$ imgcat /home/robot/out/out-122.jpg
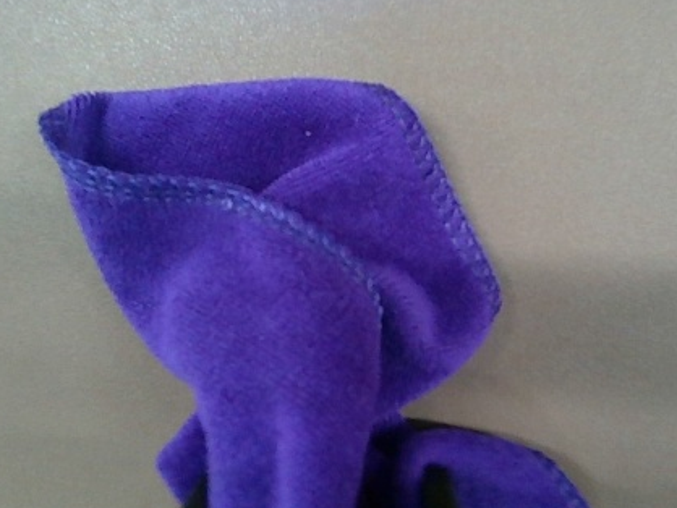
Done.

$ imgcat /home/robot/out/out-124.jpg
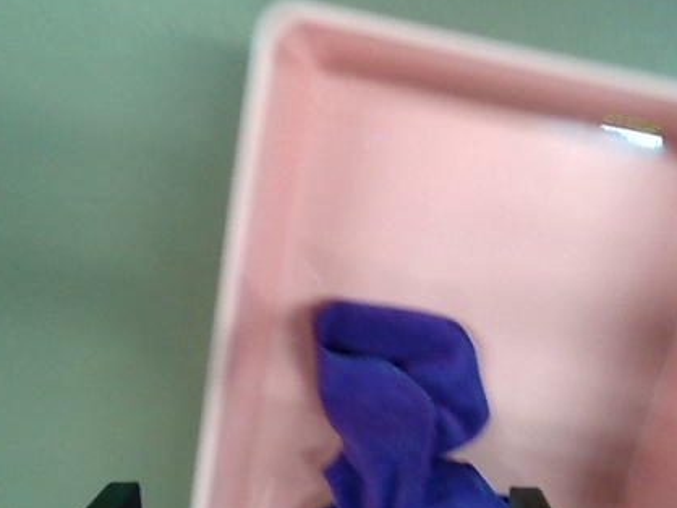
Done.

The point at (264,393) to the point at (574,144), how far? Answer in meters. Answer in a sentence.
From the point at (264,393) to the point at (574,144) it is 0.22 m.
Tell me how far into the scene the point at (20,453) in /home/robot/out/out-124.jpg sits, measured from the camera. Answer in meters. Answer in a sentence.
The point at (20,453) in /home/robot/out/out-124.jpg lies at roughly 0.38 m from the camera.
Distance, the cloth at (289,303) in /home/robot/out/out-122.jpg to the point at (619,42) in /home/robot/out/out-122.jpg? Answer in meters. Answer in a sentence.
The straight-line distance between the cloth at (289,303) in /home/robot/out/out-122.jpg and the point at (619,42) in /home/robot/out/out-122.jpg is 0.10 m.
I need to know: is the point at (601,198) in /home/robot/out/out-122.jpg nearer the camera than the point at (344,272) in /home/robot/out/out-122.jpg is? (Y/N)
N.
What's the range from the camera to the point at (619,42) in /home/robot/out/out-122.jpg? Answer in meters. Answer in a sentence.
The picture puts the point at (619,42) in /home/robot/out/out-122.jpg at a depth of 0.15 m.
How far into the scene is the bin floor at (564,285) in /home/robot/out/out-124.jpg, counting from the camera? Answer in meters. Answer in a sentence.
From the lens, the bin floor at (564,285) in /home/robot/out/out-124.jpg is about 0.33 m away.
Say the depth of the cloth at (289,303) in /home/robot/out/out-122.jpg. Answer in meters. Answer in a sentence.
The cloth at (289,303) in /home/robot/out/out-122.jpg is at a depth of 0.12 m.
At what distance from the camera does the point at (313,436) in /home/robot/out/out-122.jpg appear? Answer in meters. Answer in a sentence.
The point at (313,436) in /home/robot/out/out-122.jpg lies at roughly 0.12 m from the camera.
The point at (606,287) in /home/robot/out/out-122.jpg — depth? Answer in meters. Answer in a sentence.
Seen from the camera, the point at (606,287) in /home/robot/out/out-122.jpg lies at a depth of 0.16 m.
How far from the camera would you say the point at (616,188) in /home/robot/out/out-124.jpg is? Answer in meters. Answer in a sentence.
From the look of it, the point at (616,188) in /home/robot/out/out-124.jpg is 0.32 m from the camera.
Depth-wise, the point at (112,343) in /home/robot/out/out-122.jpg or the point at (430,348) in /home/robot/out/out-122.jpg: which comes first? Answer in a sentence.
Out of the point at (112,343) in /home/robot/out/out-122.jpg and the point at (430,348) in /home/robot/out/out-122.jpg, closest to the camera is the point at (430,348) in /home/robot/out/out-122.jpg.
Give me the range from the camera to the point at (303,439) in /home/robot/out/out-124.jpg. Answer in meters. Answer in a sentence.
The picture puts the point at (303,439) in /home/robot/out/out-124.jpg at a depth of 0.36 m.
